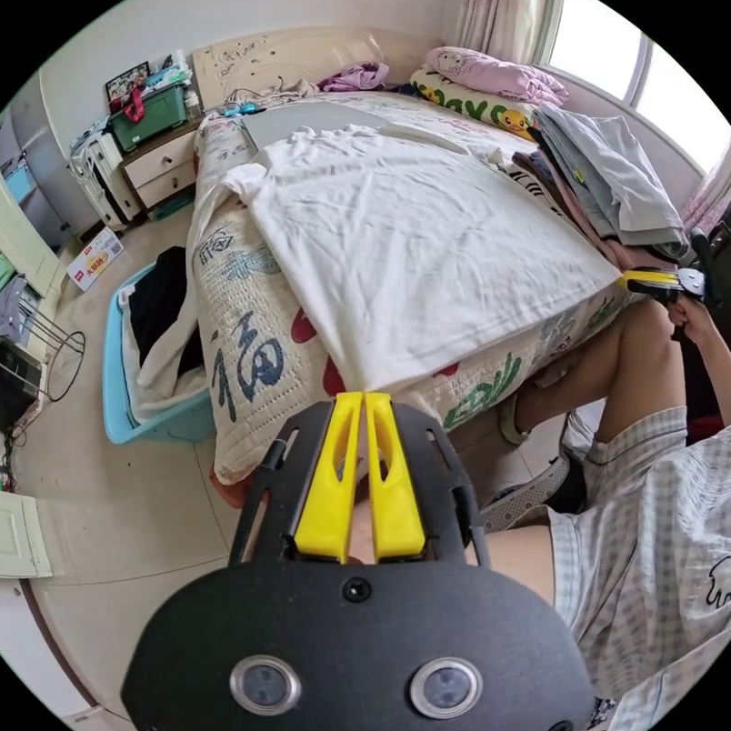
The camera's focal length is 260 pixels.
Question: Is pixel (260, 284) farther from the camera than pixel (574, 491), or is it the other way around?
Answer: pixel (574, 491)

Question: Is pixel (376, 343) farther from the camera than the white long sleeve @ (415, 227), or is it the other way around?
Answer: white long sleeve @ (415, 227)

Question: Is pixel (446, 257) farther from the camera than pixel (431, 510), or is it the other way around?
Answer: pixel (446, 257)

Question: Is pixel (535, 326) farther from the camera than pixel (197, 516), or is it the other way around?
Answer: pixel (197, 516)

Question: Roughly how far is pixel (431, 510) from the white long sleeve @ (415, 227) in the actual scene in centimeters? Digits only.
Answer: 33

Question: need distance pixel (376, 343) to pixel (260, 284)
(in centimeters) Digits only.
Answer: 16

